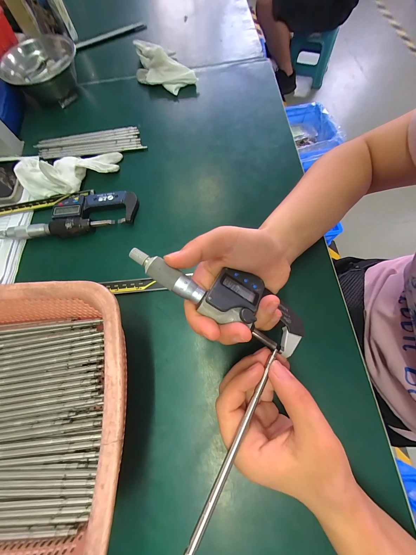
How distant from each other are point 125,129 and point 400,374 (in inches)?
19.93

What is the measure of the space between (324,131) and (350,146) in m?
0.863

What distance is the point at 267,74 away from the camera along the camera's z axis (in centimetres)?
36.5

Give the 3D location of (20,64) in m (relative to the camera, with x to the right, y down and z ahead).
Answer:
(-0.302, -0.341, 0.341)

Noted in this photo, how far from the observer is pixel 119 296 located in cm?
25.6

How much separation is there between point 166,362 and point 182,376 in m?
0.023

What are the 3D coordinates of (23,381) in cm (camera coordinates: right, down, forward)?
(-18.7, 10.6, 21.5)

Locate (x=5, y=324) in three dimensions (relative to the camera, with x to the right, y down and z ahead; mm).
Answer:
(-230, 53, 241)

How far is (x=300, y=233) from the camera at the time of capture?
0.208 m

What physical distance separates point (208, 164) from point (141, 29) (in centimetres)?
34.4

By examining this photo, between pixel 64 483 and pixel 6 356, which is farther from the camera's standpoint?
pixel 6 356

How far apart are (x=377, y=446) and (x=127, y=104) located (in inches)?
22.82

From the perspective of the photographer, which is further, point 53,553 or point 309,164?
point 309,164

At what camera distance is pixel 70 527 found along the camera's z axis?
0.173 m

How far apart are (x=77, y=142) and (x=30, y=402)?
1.168 feet

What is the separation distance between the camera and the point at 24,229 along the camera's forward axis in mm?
273

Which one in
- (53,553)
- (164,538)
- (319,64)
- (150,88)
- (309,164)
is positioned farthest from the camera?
(319,64)

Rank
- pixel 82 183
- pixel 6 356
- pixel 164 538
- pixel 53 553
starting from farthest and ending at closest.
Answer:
pixel 82 183 → pixel 6 356 → pixel 164 538 → pixel 53 553

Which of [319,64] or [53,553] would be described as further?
[319,64]

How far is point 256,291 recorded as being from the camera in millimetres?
184

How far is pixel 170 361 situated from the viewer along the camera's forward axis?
0.232 m

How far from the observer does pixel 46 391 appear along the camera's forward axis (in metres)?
0.211

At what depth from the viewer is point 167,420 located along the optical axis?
216 millimetres
